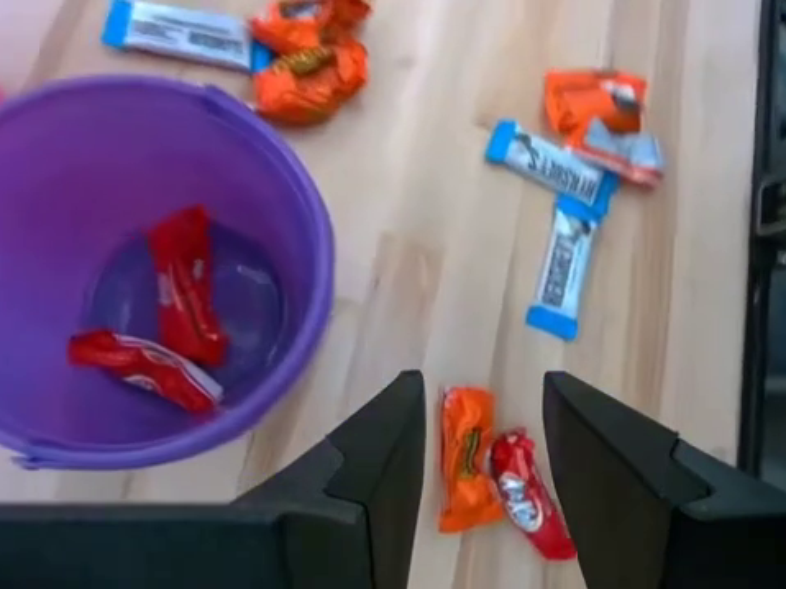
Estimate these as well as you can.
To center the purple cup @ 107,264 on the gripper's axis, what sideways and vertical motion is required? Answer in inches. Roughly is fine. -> left by 8; down by 1
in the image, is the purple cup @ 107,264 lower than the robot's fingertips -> no
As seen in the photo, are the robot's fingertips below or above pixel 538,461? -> above
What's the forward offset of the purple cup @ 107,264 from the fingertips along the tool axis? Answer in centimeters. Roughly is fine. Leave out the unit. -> 18
